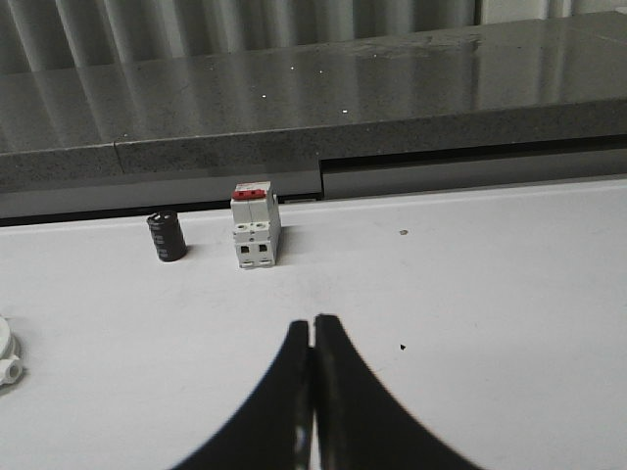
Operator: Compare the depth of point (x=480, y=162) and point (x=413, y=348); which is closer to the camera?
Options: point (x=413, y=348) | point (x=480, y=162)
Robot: point (x=413, y=348)
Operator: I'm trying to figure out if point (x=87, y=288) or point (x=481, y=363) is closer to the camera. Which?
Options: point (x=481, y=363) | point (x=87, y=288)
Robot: point (x=481, y=363)
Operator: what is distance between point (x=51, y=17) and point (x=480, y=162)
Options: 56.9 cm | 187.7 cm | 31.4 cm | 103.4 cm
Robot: 103.4 cm
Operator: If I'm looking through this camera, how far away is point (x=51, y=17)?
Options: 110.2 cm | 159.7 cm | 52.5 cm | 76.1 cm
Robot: 110.2 cm
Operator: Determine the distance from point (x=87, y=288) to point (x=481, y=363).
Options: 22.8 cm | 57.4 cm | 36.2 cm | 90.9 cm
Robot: 36.2 cm
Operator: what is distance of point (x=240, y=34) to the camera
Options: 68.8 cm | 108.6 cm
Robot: 108.6 cm
